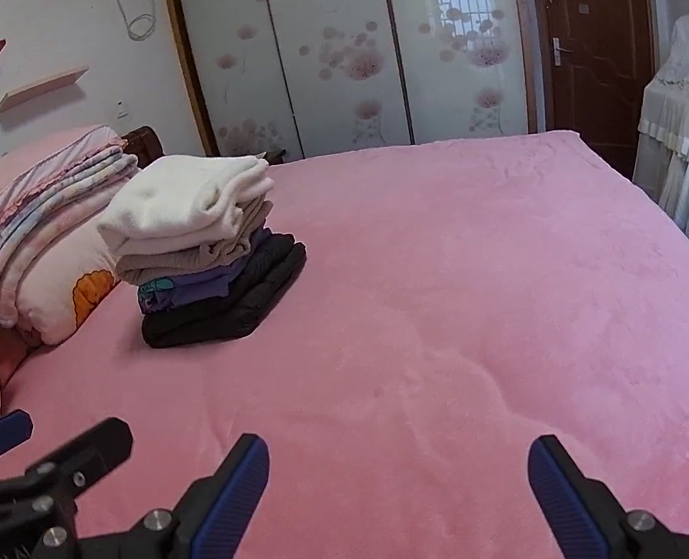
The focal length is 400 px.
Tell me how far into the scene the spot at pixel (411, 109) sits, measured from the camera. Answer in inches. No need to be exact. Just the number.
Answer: 86
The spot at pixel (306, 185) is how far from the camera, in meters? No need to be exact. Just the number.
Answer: 1.42
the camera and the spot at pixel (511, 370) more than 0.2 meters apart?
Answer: yes
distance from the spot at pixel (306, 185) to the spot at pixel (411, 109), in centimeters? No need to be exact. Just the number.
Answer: 115
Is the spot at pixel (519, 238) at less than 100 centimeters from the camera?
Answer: yes
